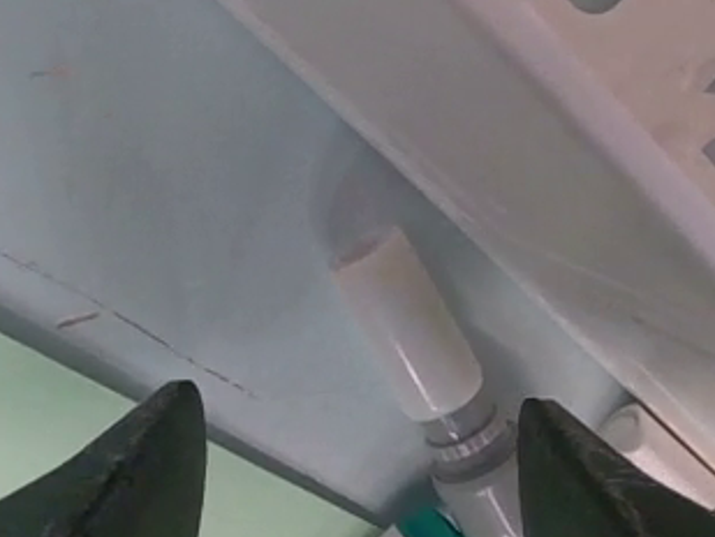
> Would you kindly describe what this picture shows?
A gripper's two dark fingers reach into a pale container holding a whitish, capped, pen-like object, with part of another pale cylinder nearby and a light green surface outside.
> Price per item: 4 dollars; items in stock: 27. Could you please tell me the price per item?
4 dollars
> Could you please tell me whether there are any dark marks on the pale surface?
Yes, there are a few thin dark marks on it.
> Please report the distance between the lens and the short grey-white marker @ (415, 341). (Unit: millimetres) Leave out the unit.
159
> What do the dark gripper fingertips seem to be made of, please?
Black rubber or plastic
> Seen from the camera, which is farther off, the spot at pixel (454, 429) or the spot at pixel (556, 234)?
spot at pixel (454, 429)
